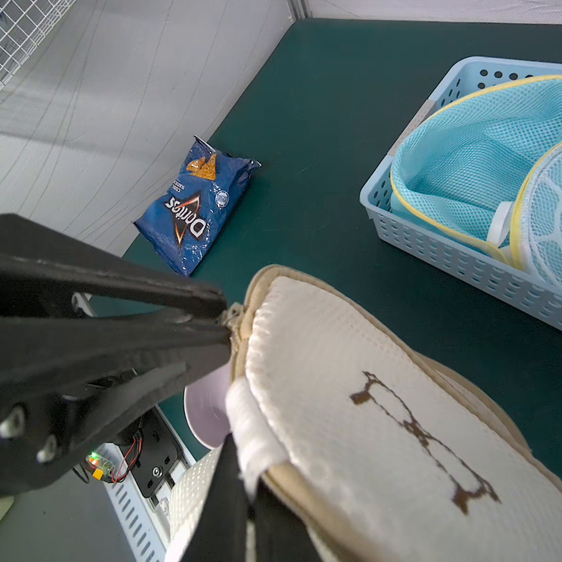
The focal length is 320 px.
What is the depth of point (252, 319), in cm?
10.8
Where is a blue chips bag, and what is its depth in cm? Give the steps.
Location: (182, 221)
Edges: (159, 253), (227, 155)
Apparent size = sqrt((227 - 159)**2 + (253 - 155)**2) = 119 px
Actual size ~ 20.1 cm
Depth = focal length * actual size / apparent size = 320 * 20.1 / 119 = 54.1 cm
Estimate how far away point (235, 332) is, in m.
0.11
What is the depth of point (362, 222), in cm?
44.3
